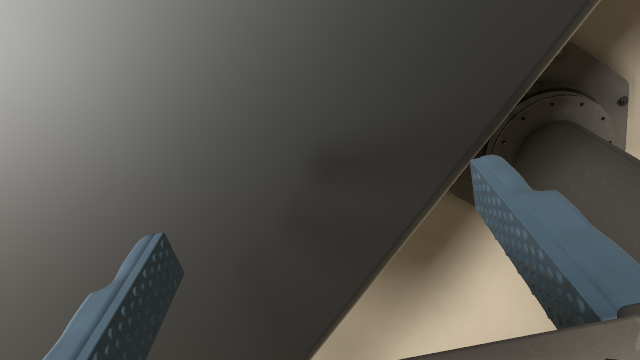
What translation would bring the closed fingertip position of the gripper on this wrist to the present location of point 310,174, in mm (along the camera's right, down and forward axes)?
(-4, -17, 58)

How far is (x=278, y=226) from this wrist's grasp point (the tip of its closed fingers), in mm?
75

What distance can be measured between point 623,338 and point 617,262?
34 mm

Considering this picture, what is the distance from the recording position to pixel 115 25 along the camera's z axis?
18.0 centimetres

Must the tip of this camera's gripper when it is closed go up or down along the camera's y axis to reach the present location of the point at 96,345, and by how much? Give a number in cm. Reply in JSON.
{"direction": "down", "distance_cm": 2.8}

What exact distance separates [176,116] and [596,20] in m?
1.11

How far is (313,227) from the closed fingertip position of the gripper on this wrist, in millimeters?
72

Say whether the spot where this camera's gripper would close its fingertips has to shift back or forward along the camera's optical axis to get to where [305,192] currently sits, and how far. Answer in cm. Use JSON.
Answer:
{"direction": "forward", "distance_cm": 6.2}

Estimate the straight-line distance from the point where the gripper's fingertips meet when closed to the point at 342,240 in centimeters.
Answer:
7.8

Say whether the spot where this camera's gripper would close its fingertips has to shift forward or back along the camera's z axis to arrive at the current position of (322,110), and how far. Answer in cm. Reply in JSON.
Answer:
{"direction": "forward", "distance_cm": 4.3}

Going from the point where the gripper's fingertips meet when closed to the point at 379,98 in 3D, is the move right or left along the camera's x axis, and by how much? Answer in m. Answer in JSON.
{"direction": "right", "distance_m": 0.028}

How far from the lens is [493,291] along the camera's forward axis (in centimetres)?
133.6

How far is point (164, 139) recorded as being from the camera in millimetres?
203

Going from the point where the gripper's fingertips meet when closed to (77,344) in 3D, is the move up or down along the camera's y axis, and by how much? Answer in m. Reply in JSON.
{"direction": "down", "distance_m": 0.028}

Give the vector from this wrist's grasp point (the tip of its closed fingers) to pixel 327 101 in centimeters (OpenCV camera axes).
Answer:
(0.4, -5.1, 4.1)

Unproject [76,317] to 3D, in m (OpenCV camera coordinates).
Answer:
(-0.069, 0.039, 0.120)

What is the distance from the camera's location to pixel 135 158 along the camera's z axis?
20.7 centimetres

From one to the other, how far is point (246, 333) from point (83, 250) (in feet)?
0.34

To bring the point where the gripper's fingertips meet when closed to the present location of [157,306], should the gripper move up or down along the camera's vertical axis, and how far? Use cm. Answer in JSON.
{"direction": "down", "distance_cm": 2.7}

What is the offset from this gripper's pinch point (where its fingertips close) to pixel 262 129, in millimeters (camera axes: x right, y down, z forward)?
(-26, -38, 47)
